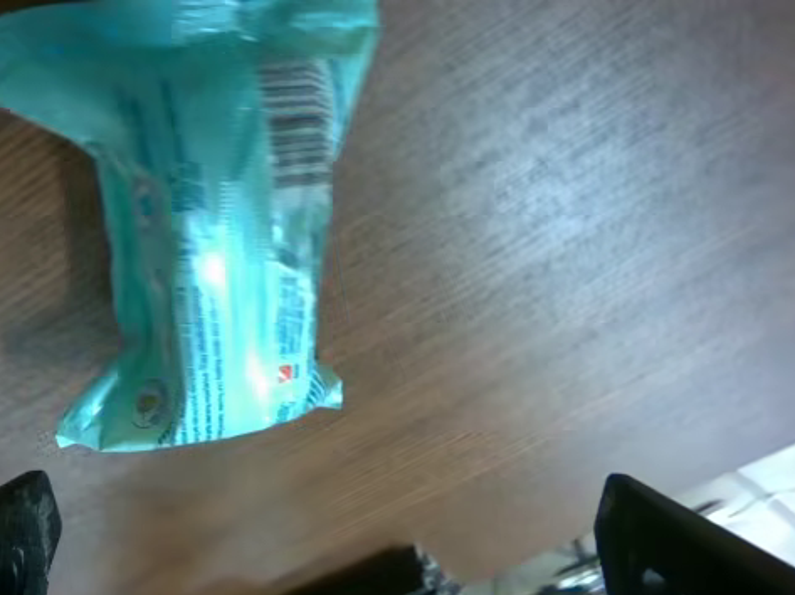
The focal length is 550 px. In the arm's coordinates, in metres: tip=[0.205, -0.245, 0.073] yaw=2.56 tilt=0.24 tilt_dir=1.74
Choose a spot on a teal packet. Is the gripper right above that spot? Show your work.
Teal packet: pixel (200, 89)
Spot straight below the gripper: (298, 344)
Offset right in the image ≈ -0.016 m
Offset up in the image ≈ 0.058 m
Image right, in the arm's axes = (cos(yaw), sin(yaw)) = (cos(2.56), sin(2.56)) = (-0.836, 0.549)
Image up, in the arm's axes = (-sin(yaw), cos(yaw)) = (-0.549, -0.836)
Move = offset right × image right + offset up × image up = -0.016 × (-0.836, 0.549) + 0.058 × (-0.549, -0.836) = (-0.018, -0.057) m
Goal = tip + move = (0.205, -0.245) + (-0.018, -0.057) = (0.187, -0.302) m
Length of the move = √((-0.018)² + (-0.057)²) = 0.060 m
Lined up (within 0.02 m)? 0.060 ≥ 0.02, so no
